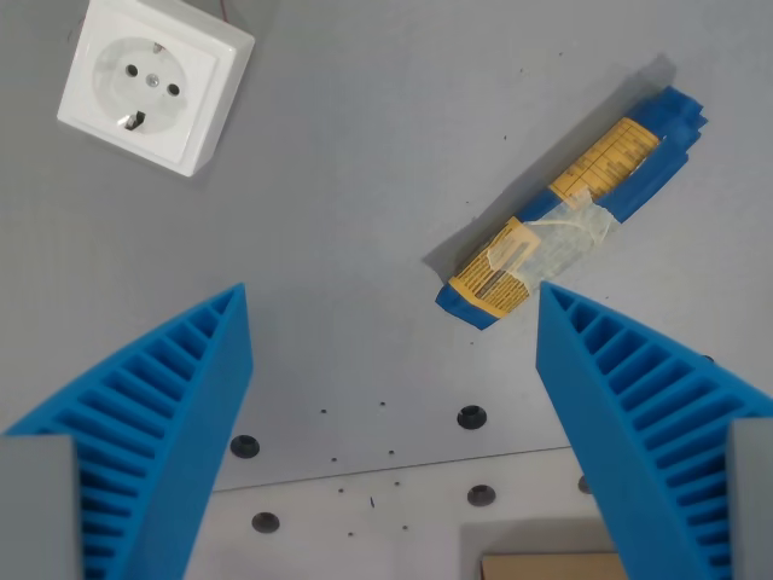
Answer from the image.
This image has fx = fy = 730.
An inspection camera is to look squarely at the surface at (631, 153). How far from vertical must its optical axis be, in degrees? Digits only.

33

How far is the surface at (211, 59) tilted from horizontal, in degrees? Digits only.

9

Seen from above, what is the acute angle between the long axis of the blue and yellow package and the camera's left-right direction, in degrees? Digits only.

45

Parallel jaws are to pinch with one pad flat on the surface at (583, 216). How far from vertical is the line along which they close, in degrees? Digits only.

6

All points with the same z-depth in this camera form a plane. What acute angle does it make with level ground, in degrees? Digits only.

25

